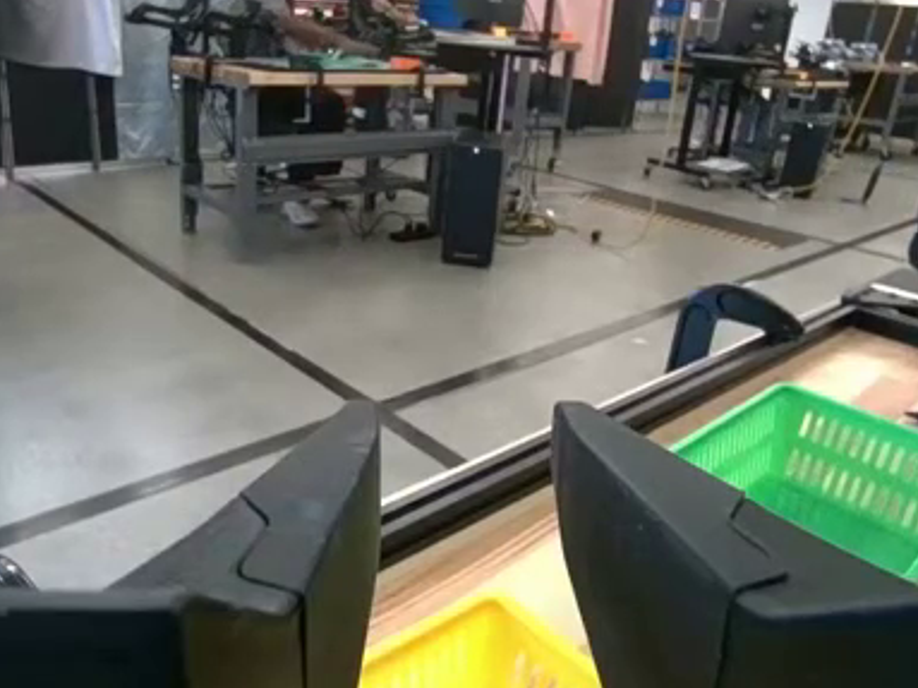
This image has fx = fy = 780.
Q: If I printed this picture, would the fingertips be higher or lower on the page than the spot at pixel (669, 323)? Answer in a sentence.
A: In the picture, the fingertips appear lower than the spot at pixel (669, 323).
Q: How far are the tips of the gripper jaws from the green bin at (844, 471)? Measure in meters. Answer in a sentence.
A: The green bin at (844, 471) sits 0.412 meters from the gripper's fingertips.
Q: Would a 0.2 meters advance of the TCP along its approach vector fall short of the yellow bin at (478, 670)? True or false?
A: False.
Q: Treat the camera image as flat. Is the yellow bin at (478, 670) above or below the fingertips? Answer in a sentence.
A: In the camera image, the yellow bin at (478, 670) is below the fingertips.
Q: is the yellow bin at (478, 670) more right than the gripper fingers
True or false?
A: True.
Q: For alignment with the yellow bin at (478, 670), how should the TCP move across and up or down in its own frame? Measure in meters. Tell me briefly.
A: It's 0.014 meters to the right and 0.150 meters down.
